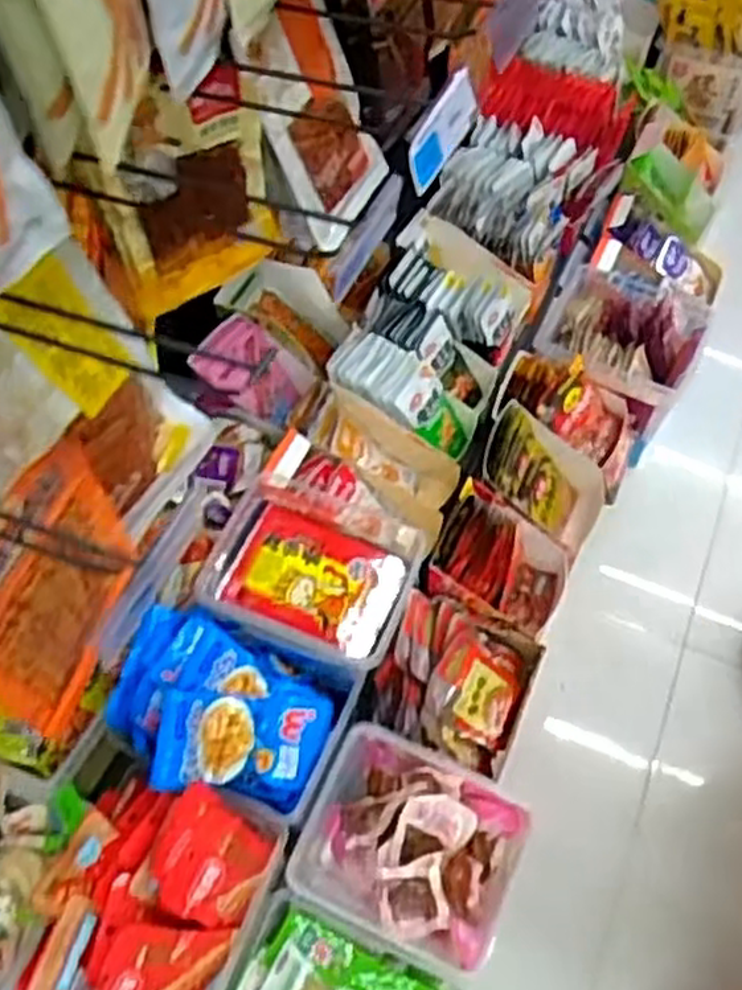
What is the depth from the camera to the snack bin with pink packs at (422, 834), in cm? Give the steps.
Opposite edges: (315, 801), (506, 895)
Actual size parallel to the image plane ≈ 20.5 cm
Size in the image = √((506 − 315)² + (895 − 801)²) = 213 px
Focal length ≈ 920 px
Depth = focal length × actual size ÷ size in the image = 920 × 20.5 ÷ 213 = 88.5 cm
